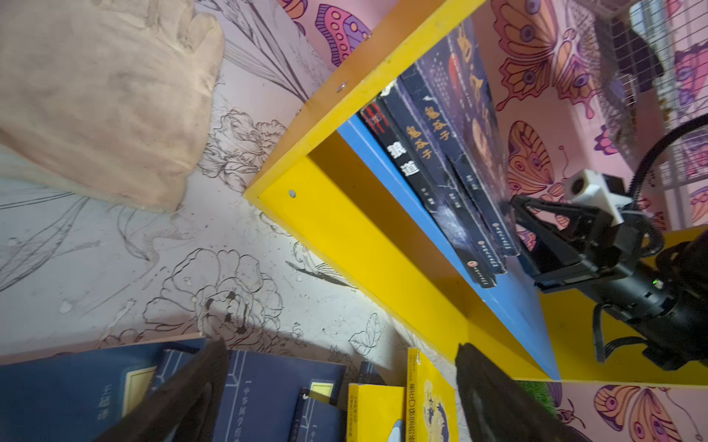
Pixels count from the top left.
Closer to the gripper's fingertips: the beige glove at (109, 68) or the cover at (436, 89)? Answer: the cover
Which is closer to the fingertips of the gripper in this image, the yellow book at (431, 407) or the dark book at (392, 139)? Answer: the dark book
